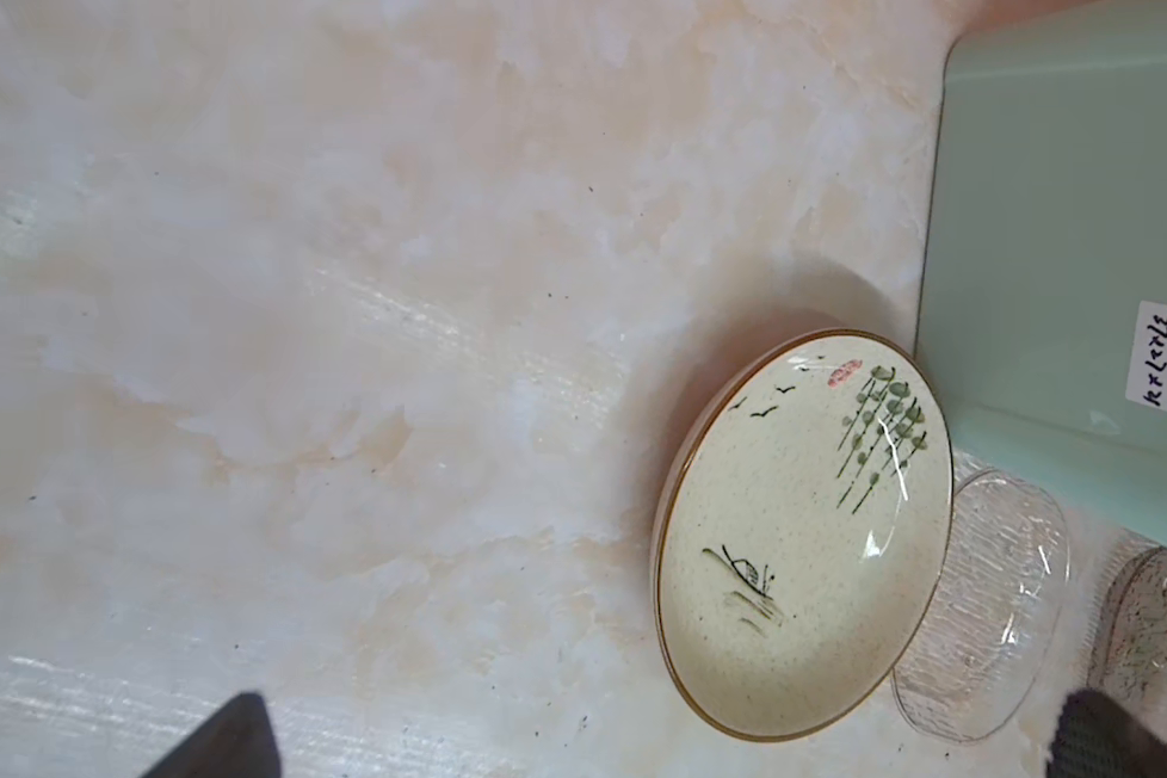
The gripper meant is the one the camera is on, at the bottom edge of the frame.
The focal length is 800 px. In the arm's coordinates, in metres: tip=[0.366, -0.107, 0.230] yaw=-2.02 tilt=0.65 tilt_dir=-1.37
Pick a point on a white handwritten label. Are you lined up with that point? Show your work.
White handwritten label: pixel (1159, 333)
Spot straight below the gripper: (335, 375)
Offset right in the picture ≈ 0.281 m
Offset up in the picture ≈ 0.008 m
Picture right, in the arm's axes = (cos(yaw), sin(yaw)) = (cos(-2.02), sin(-2.02)) = (-0.434, -0.901)
Picture up, in the arm's axes = (-sin(yaw), cos(yaw)) = (0.901, -0.434)
Move = offset right × picture right + offset up × picture up = 0.281 × (-0.434, -0.901) + 0.008 × (0.901, -0.434) = (-0.115, -0.257) m
New position = tip + move = (0.366, -0.107) + (-0.115, -0.257) = (0.251, -0.364) m
Distance to move = √((-0.115)² + (-0.257)²) = 0.282 m
Lined up (within 0.02 m)? 0.282 ≥ 0.02, so no
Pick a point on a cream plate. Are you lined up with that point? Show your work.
Cream plate: pixel (801, 528)
Spot straight below the gripper: (335, 375)
Offset right in the picture ≈ 0.210 m
Offset up in the picture ≈ -0.094 m
Picture right, in the arm's axes = (cos(yaw), sin(yaw)) = (cos(-2.02), sin(-2.02)) = (-0.434, -0.901)
Picture up, in the arm's axes = (-sin(yaw), cos(yaw)) = (0.901, -0.434)
Move = offset right × picture right + offset up × picture up = 0.210 × (-0.434, -0.901) + (-0.094) × (0.901, -0.434) = (-0.176, -0.148) m
New position = tip + move = (0.366, -0.107) + (-0.176, -0.148) = (0.190, -0.255) m
Distance to move = √((-0.176)² + (-0.148)²) = 0.230 m
Lined up (within 0.02 m)? 0.230 ≥ 0.02, so no
